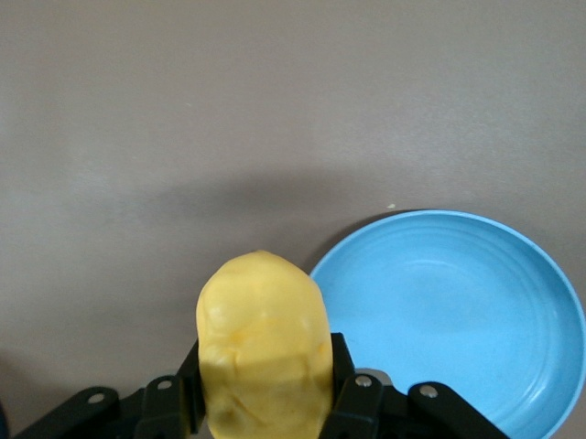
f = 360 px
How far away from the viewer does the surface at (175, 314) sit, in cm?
30.5 centimeters
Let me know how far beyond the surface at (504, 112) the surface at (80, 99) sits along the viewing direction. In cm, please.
5.0 centimeters
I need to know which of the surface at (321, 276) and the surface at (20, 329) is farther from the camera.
The surface at (20, 329)
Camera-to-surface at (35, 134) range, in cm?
30.2 centimeters
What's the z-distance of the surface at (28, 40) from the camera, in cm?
29.1 centimeters
